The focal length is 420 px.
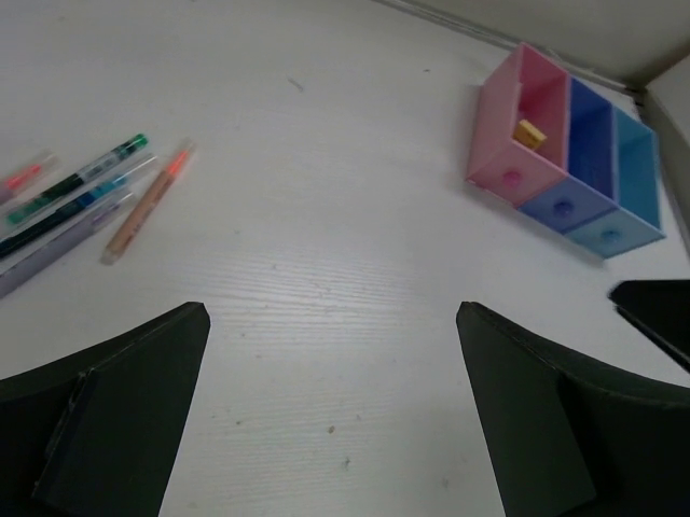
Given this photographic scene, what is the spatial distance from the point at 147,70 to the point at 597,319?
0.532 m

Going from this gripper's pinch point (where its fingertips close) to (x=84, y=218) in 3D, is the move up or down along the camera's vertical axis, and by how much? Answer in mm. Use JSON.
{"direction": "up", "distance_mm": 49}

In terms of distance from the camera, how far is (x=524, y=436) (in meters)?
0.096

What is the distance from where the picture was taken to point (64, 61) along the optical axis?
0.333m

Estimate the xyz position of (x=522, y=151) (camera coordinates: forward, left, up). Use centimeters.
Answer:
(41.4, -17.2, 11.2)

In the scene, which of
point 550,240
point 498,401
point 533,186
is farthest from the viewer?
point 550,240

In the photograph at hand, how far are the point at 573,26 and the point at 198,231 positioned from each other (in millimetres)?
635

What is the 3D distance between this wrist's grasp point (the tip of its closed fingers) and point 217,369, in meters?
0.186

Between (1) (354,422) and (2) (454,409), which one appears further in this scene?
(2) (454,409)

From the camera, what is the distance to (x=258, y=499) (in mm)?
284

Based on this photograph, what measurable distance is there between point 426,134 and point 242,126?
207 millimetres

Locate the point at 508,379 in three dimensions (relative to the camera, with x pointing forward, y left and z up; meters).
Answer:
(0.105, -0.040, -0.029)

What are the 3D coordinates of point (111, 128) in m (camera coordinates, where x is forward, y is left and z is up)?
(0.330, 0.187, 0.107)

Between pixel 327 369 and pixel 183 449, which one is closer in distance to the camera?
pixel 183 449

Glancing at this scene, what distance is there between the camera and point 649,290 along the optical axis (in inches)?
8.84

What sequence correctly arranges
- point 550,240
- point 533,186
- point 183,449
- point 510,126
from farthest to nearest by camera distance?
1. point 550,240
2. point 533,186
3. point 510,126
4. point 183,449

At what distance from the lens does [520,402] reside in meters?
0.099

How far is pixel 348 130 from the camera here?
42.8 centimetres

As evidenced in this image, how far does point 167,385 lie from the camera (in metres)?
0.118

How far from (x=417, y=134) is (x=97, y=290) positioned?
34.8cm

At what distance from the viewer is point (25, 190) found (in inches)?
11.43

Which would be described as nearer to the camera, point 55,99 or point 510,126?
point 55,99

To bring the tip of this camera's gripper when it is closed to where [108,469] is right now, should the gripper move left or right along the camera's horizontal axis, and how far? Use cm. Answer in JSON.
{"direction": "left", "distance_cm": 4.5}

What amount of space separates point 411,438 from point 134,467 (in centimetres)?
28.1

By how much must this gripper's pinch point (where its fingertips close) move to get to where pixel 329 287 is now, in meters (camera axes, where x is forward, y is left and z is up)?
(0.211, 0.010, -0.003)

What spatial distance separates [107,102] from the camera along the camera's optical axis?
0.336 meters

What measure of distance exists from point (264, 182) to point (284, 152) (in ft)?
0.129
